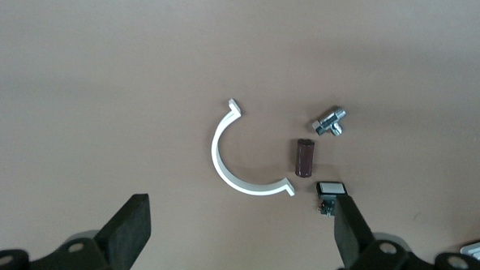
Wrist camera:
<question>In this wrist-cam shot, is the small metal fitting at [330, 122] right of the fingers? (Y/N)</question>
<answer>Y.</answer>
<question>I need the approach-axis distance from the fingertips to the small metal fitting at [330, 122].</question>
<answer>Roughly 35.7 cm.</answer>
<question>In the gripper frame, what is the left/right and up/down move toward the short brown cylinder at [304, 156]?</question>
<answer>Move the gripper 8.1 cm to the right and 7.6 cm down.</answer>
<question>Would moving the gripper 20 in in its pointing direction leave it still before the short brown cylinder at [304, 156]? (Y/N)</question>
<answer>N.</answer>
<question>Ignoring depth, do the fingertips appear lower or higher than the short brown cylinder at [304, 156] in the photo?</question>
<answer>In the photo, the fingertips appear lower than the short brown cylinder at [304, 156].</answer>
